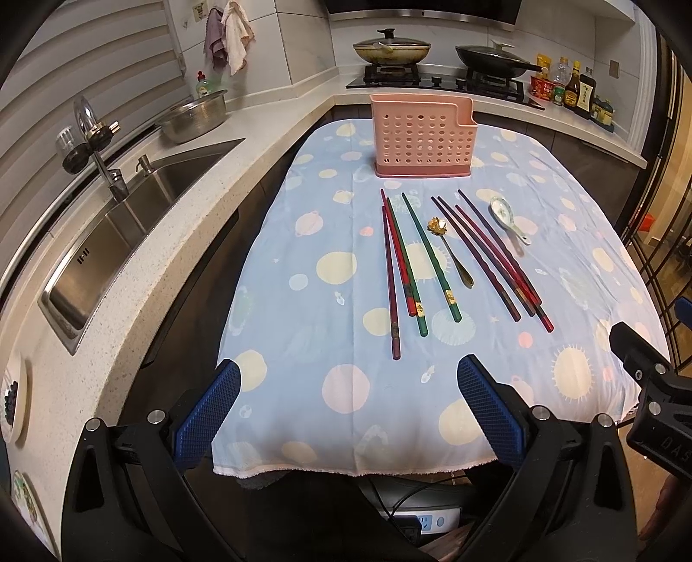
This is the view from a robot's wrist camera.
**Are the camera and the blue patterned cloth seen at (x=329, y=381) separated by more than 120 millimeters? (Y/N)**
Y

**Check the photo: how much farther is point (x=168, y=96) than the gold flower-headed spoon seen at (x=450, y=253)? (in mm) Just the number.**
343

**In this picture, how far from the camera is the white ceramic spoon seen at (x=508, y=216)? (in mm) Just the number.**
356

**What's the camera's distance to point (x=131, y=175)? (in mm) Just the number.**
596

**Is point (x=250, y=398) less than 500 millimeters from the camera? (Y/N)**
Y

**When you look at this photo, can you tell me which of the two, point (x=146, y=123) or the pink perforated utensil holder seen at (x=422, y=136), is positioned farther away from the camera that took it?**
point (x=146, y=123)

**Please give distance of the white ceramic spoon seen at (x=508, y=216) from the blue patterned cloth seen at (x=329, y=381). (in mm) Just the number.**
355

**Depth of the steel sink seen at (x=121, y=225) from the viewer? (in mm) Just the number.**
544

